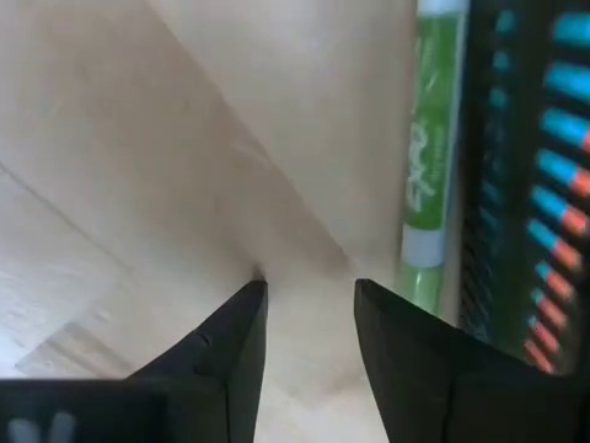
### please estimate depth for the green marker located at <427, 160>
9.9 cm

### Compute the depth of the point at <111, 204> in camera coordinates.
9.0 cm

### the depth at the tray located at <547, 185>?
7.9 cm

